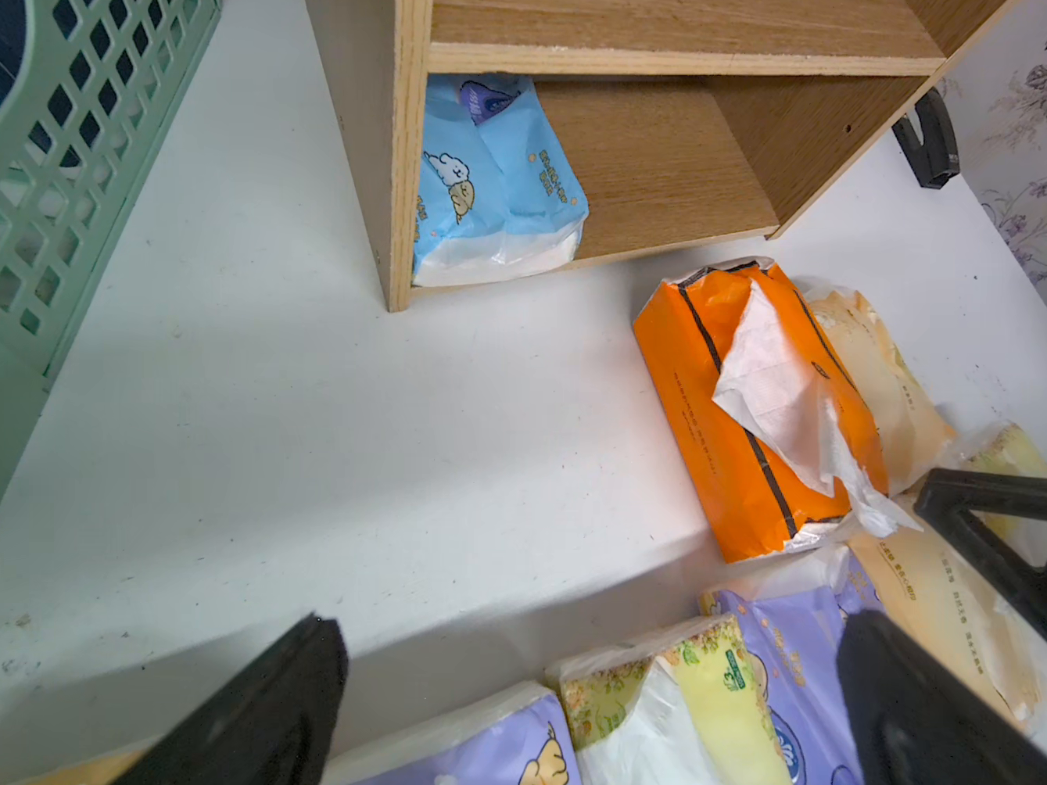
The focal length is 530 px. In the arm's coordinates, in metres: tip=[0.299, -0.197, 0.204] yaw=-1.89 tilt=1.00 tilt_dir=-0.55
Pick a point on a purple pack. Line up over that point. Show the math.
Purple pack: at (487, 761)
Going straight down, the gripper lands at: (457, 639)
Offset right in the picture ≈ 0.008 m
Offset up in the picture ≈ -0.037 m
Picture right, in the arm's axes = (cos(yaw), sin(yaw)) = (cos(-1.89), sin(-1.89)) = (-0.314, -0.949)
Picture up, in the arm's axes = (-sin(yaw), cos(yaw)) = (0.949, -0.314)
Move = offset right · picture right + offset up · picture up = 0.008 · (-0.314, -0.949) + (-0.037) · (0.949, -0.314) = (-0.038, 0.004) m
Goal = tip + move = (0.299, -0.197) + (-0.038, 0.004) = (0.261, -0.193) m
Distance to move = √((-0.038)² + 0.004²) = 0.038 m
Lined up before the move (within 0.02 m)? 0.038 ≥ 0.02, so no
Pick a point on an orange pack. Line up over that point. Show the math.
Orange pack: at (758, 500)
Going straight down, the gripper lands at: (457, 639)
Offset right in the picture ≈ 0.150 m
Offset up in the picture ≈ 0.063 m
Picture right, in the arm's axes = (cos(yaw), sin(yaw)) = (cos(-1.89), sin(-1.89)) = (-0.314, -0.949)
Picture up, in the arm's axes = (-sin(yaw), cos(yaw)) = (0.949, -0.314)
Move = offset right · picture right + offset up · picture up = 0.150 · (-0.314, -0.949) + 0.063 · (0.949, -0.314) = (0.013, -0.162) m
Goal = tip + move = (0.299, -0.197) + (0.013, -0.162) = (0.312, -0.359) m
Distance to move = √(0.013² + (-0.162)²) = 0.163 m
Lined up before the move (within 0.02 m)? 0.163 ≥ 0.02, so no
